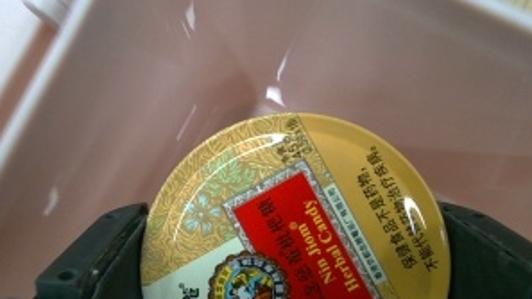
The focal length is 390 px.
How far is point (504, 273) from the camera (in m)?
0.072
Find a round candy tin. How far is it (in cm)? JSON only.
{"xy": [294, 264], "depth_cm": 8.3}
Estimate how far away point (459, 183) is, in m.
0.158
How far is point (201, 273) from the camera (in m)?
0.085
